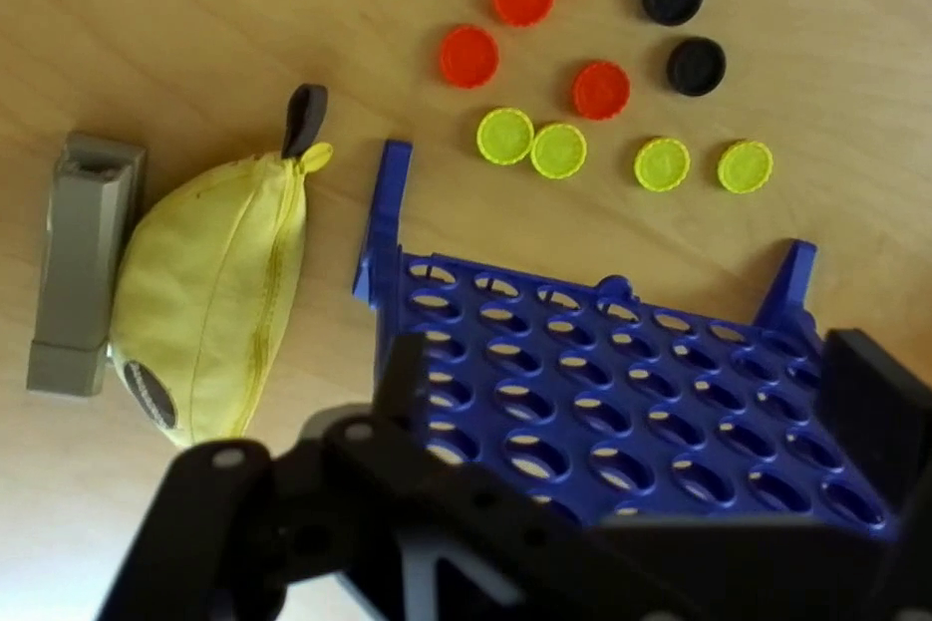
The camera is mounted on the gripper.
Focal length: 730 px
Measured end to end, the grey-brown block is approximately 140 mm.
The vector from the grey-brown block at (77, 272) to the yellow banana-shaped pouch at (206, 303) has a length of 67 mm.
